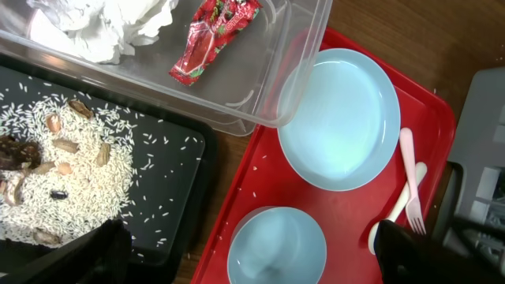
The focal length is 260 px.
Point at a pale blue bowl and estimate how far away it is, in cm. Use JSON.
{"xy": [339, 136], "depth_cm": 35.1}
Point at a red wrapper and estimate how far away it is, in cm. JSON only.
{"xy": [223, 16], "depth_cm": 29.0}
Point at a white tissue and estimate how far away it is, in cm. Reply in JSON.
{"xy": [118, 24], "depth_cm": 25.1}
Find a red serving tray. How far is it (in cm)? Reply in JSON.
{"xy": [269, 185], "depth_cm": 32.8}
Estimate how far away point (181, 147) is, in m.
0.30
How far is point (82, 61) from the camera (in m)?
0.25
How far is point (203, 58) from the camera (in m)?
0.28
